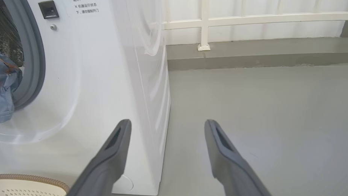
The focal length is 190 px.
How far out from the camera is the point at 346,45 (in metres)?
0.943

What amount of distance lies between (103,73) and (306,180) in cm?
53.8

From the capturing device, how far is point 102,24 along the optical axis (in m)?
0.208

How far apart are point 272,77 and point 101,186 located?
3.067 ft

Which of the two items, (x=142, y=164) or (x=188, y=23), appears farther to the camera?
(x=188, y=23)

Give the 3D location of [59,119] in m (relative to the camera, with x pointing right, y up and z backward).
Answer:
(-0.208, -0.039, -0.322)

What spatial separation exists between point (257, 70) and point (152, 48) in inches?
27.26

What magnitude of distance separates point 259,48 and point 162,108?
2.334 ft

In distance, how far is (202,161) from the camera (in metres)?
0.538

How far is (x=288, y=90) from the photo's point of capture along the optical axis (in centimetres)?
77.8

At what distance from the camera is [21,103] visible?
311mm

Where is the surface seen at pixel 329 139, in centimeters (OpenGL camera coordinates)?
(46.4, -12.4, -56.7)

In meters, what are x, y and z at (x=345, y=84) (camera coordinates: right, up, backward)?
(0.704, 0.054, -0.776)

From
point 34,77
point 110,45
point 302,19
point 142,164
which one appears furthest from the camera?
point 302,19

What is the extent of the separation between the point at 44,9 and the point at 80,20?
0.189ft

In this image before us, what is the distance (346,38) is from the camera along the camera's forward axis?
1.010 m

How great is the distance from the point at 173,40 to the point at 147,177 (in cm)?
82.1

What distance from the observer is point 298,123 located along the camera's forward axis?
24.79 inches

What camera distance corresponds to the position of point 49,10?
8.54 inches

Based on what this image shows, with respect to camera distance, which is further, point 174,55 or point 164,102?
point 174,55

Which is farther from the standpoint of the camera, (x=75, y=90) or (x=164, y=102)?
(x=164, y=102)

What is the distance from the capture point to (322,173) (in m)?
0.485

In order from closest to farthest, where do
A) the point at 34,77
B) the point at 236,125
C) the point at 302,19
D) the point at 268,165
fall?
the point at 34,77 → the point at 268,165 → the point at 236,125 → the point at 302,19
